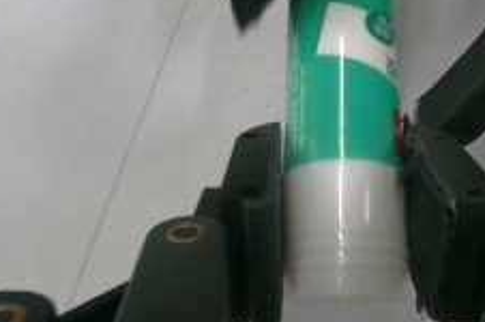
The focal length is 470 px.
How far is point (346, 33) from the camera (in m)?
0.085
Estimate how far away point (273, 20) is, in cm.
16.2
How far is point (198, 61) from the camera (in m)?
0.156
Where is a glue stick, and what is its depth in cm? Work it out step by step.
Pixel: (342, 112)
Opposite edges: (286, 124), (400, 124)
Span in the image = 400 - 286 = 114 px
Physical span ~ 2.1 cm
Distance = focal length * physical span / span in the image = 470 * 2.1 / 114 = 8.7 cm
